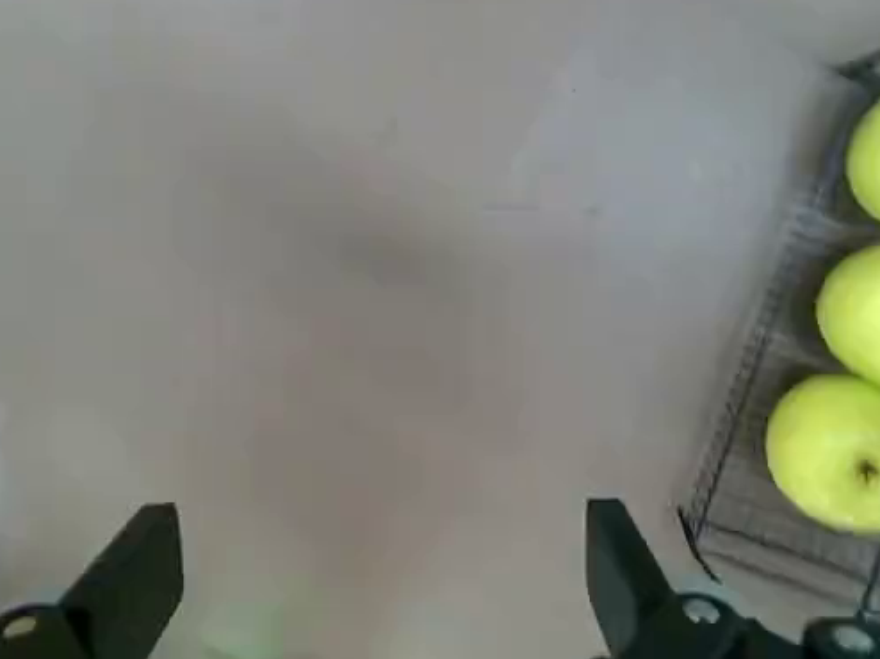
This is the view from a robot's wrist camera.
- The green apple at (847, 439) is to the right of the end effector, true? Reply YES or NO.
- YES
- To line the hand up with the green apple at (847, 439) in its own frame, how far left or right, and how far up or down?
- Go 301 mm to the right and 106 mm down.
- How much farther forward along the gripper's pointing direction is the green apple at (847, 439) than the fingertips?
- Around 315 mm to go.
